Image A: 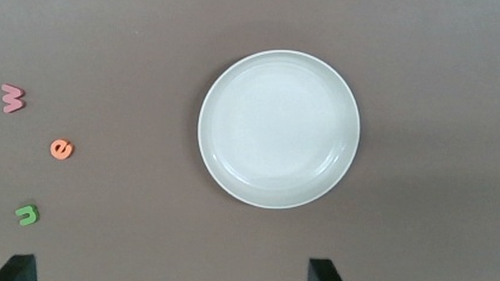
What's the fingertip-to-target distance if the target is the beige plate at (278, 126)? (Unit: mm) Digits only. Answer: 432
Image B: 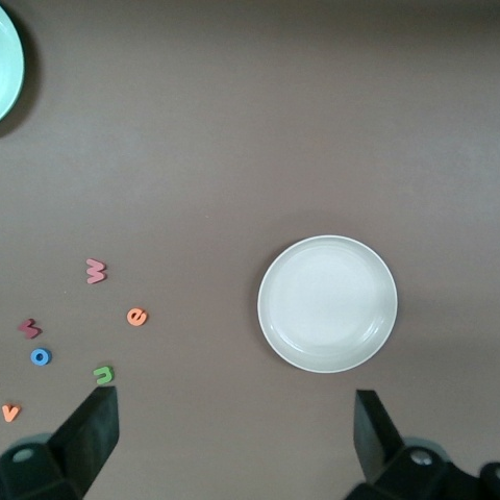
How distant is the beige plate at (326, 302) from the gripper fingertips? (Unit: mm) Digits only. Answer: 436
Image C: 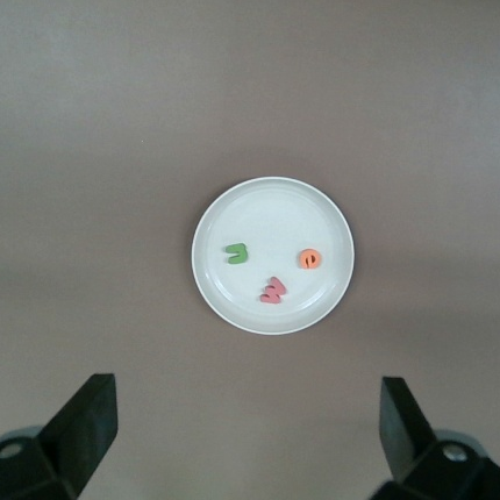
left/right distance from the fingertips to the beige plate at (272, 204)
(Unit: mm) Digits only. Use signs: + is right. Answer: 3
